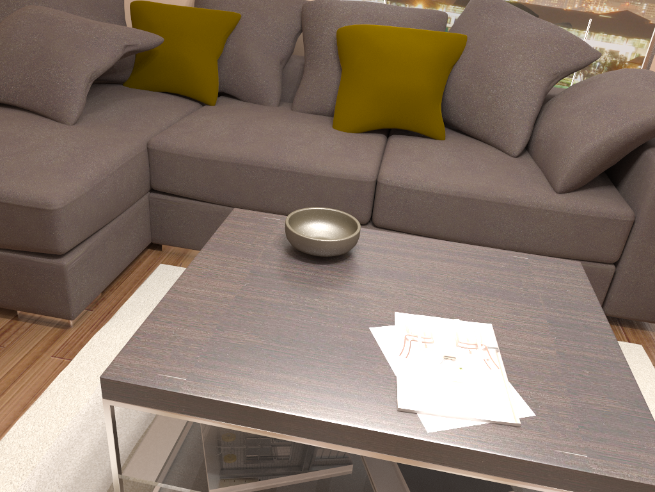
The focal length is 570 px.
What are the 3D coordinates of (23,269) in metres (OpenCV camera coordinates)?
(-1.08, 0.08, 2.01)

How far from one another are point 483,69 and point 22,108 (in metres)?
2.09

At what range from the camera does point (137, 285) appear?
2.42m

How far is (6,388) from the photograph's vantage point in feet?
6.01

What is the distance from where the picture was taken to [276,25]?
10.0 feet

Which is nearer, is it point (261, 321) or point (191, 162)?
point (261, 321)

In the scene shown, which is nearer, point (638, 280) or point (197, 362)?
point (197, 362)

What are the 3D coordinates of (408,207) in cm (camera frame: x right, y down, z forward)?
(33, -16, 234)

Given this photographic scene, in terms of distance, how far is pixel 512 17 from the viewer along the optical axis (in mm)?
2730

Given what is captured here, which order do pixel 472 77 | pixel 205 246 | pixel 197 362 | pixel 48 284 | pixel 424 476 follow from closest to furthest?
pixel 197 362 → pixel 424 476 → pixel 205 246 → pixel 48 284 → pixel 472 77

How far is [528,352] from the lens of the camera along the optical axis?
4.33 feet

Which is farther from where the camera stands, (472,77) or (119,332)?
(472,77)

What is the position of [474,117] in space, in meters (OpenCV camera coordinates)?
(0.70, -0.61, 2.70)

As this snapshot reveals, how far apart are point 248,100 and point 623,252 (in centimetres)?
199

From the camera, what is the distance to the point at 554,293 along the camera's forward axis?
1.57 m

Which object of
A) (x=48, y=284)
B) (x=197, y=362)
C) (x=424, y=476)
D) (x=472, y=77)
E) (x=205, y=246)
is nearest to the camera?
(x=197, y=362)

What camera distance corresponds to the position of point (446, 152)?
2559mm

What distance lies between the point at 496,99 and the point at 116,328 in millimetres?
1910

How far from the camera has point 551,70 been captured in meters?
2.53

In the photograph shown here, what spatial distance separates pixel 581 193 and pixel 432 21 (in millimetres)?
1272

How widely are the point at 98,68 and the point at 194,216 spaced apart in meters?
0.75

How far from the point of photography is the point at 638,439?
1.10 meters

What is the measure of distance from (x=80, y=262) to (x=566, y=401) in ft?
5.47
